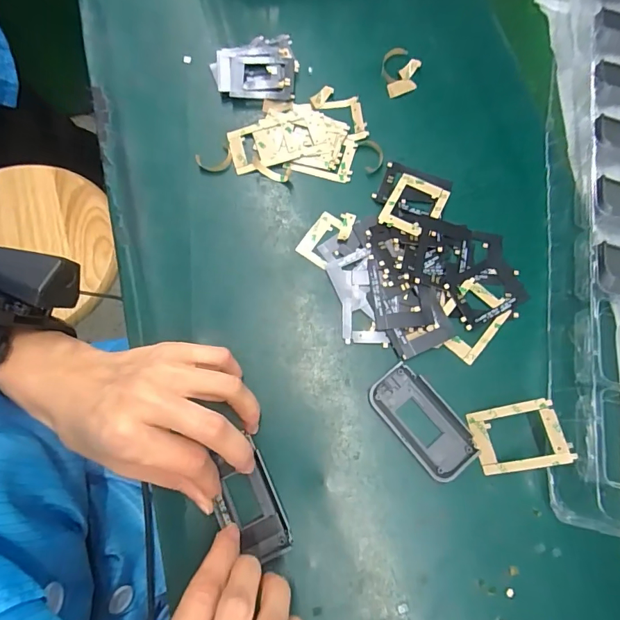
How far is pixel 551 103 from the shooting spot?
35.3 cm

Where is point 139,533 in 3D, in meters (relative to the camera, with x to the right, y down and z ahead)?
(-0.144, 0.188, 0.364)

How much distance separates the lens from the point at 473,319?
30.0cm

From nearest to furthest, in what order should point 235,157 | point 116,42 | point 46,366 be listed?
point 46,366 → point 235,157 → point 116,42

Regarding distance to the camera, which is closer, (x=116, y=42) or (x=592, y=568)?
(x=592, y=568)

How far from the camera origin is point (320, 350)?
301mm

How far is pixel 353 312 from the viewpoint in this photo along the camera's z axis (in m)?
0.30

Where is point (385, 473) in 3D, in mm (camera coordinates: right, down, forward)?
(49, 106, 277)

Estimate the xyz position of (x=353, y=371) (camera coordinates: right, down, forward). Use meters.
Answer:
(0.030, 0.043, 0.297)

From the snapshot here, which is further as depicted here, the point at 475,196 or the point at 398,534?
the point at 475,196

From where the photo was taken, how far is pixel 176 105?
1.171ft

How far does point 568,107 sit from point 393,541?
0.37 meters

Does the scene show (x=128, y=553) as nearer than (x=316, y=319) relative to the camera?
No

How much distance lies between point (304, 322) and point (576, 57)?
0.34 m

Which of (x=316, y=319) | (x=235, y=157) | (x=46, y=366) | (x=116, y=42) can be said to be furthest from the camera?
(x=116, y=42)

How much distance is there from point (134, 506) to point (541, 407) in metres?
0.33

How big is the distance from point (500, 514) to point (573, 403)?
0.09 meters

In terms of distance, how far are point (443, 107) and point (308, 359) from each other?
23.6 cm

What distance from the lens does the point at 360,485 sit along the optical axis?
277 mm

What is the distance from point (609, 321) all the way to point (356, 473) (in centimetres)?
20.5

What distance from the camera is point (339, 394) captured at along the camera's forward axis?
0.29m

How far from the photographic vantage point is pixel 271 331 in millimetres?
302

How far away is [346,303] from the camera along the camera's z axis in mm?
307
